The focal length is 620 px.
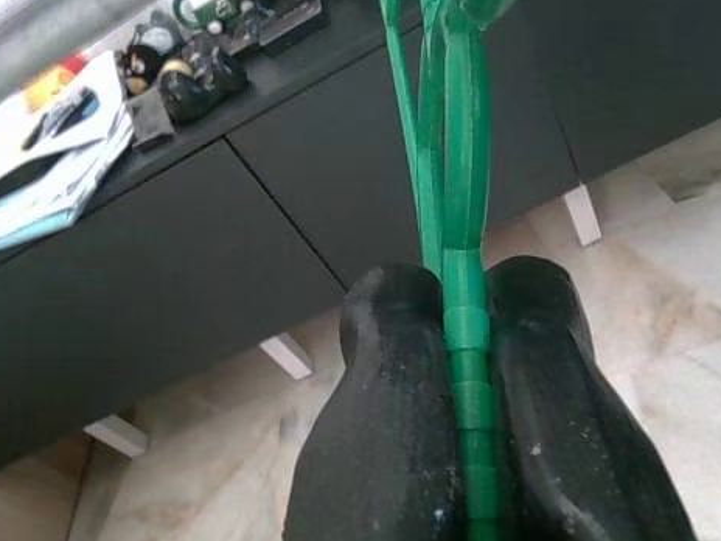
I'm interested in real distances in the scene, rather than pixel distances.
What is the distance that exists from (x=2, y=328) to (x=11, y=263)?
123 mm

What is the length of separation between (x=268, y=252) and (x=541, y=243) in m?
0.488

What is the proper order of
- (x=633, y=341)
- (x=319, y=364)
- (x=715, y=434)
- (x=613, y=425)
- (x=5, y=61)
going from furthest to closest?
1. (x=319, y=364)
2. (x=633, y=341)
3. (x=715, y=434)
4. (x=5, y=61)
5. (x=613, y=425)

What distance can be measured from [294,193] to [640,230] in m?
0.565

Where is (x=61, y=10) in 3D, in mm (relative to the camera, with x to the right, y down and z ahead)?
(-51, -44, 108)

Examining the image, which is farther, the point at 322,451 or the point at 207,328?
the point at 207,328

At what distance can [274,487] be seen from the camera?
103.6cm

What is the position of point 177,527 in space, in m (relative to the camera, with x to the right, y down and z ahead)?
(-0.312, 0.442, 1.086)

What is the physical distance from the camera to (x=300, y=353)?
1.128 m

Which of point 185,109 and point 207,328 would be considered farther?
point 207,328

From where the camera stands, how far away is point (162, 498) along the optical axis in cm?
114.8

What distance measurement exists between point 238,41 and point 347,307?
85.3 centimetres

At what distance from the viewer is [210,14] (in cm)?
97.7

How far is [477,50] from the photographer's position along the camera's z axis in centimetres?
8.2

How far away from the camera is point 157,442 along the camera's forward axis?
1.248 m

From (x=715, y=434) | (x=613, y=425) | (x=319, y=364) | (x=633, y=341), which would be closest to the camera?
(x=613, y=425)

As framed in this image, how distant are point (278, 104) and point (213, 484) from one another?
0.701 meters

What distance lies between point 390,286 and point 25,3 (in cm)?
7.9

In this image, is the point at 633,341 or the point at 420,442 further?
the point at 633,341

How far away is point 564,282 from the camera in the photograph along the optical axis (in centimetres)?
8.7

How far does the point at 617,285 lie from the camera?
0.940m

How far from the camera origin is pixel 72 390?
0.999 m

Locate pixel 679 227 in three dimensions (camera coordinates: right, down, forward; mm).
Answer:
(503, -67, 944)
